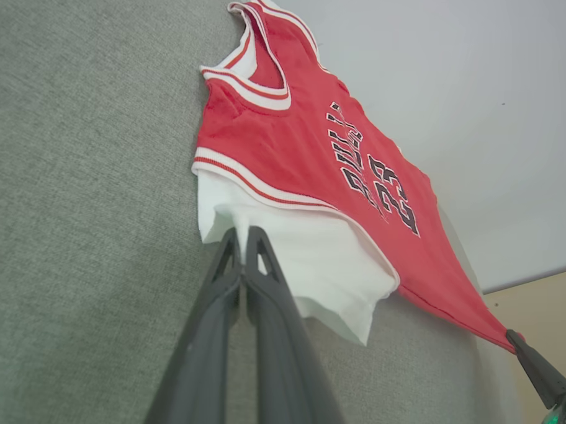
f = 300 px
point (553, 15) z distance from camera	58 centimeters.
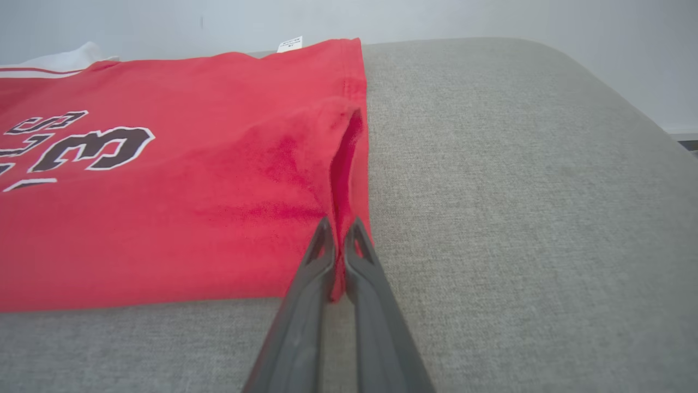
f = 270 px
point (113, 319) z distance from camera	11 centimeters.
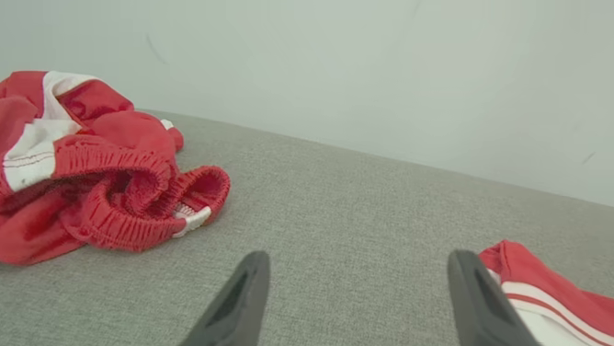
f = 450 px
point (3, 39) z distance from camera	66 centimeters.
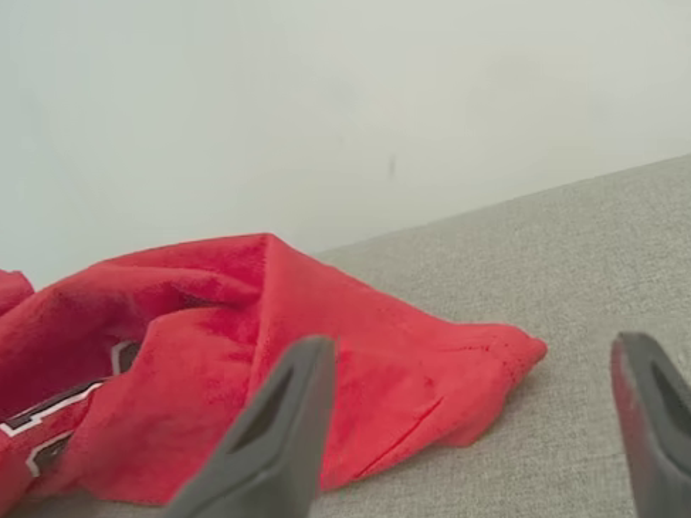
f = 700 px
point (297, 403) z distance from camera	10 centimeters.
